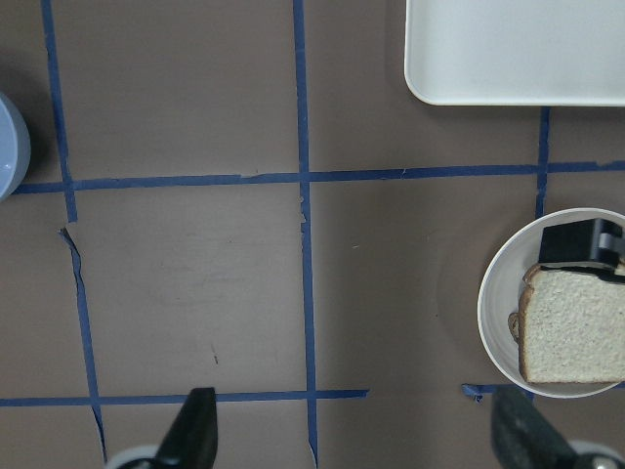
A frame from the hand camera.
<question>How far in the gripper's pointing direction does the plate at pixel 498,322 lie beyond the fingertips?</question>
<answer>roughly 12.4 inches</answer>
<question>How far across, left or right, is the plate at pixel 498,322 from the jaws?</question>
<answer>right: 7.1 inches</answer>
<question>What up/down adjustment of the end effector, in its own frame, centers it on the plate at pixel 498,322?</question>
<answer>down: 2.8 inches</answer>
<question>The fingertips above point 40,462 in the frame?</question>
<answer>yes</answer>
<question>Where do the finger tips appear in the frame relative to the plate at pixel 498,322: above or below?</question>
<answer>below</answer>
